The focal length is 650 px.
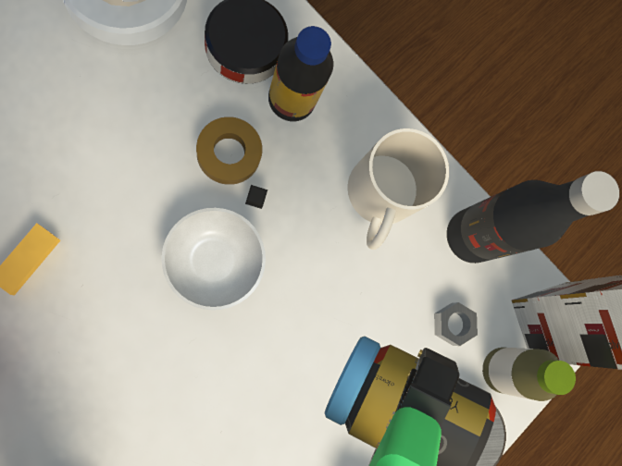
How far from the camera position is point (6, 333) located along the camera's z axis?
61.5 cm

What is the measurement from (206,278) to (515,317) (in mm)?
329

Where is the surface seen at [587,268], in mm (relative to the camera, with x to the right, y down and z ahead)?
(735, 95, 1744)

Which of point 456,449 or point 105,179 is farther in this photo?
point 105,179

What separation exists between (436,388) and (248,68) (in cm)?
42.3

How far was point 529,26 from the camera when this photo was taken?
1823 mm

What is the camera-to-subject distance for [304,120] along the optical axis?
69.4cm

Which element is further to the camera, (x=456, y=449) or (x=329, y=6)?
(x=329, y=6)

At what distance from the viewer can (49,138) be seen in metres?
0.648

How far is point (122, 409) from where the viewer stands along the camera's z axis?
62.2 cm

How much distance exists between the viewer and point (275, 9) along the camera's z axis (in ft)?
2.200

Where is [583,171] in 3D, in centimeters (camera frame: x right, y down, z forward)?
(74.2, -16.8, 178.5)

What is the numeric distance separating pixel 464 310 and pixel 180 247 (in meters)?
0.293

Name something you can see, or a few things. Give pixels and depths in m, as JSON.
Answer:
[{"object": "jar", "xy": [380, 393], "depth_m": 0.405}, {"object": "nut", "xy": [466, 320], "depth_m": 0.678}, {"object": "bottle", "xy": [301, 74], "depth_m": 0.584}]

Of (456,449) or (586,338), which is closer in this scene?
(456,449)

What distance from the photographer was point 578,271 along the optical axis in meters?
1.739

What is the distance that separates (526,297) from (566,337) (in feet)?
0.246

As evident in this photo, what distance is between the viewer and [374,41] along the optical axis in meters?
1.739
